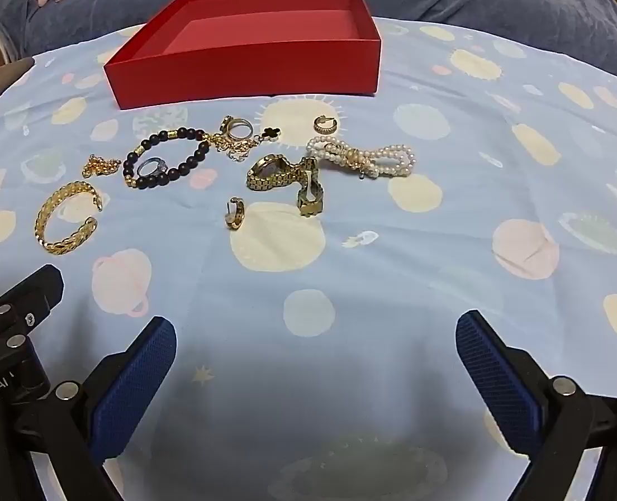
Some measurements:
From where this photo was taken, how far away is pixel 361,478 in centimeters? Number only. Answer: 12.1
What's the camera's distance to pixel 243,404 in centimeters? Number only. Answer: 14.0
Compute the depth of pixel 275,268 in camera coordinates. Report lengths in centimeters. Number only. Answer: 17.8
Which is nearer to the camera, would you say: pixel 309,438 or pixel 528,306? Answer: pixel 309,438
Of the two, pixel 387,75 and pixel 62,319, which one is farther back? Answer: pixel 387,75
